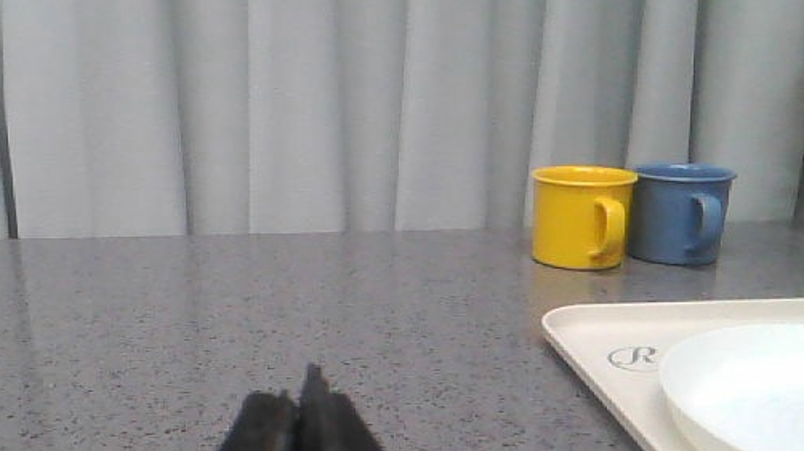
1. Determine whether the yellow mug at (582, 202) is wider than 2 in.
yep
2. Which is farther away in this picture, the tray at (614, 344) or the yellow mug at (582, 202)?
the yellow mug
